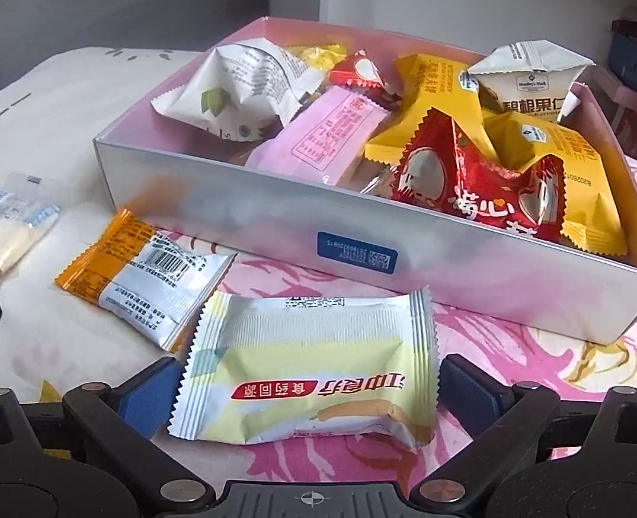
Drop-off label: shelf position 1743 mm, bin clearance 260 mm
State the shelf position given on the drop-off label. The shelf position is 1743 mm.
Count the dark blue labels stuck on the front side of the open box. One label.
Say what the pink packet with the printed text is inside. The pink packet is inside the open box.
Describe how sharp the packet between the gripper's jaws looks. Fairly sharp, with readable large print.
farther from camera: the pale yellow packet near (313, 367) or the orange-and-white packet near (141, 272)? The orange-and-white packet, it's more distant.
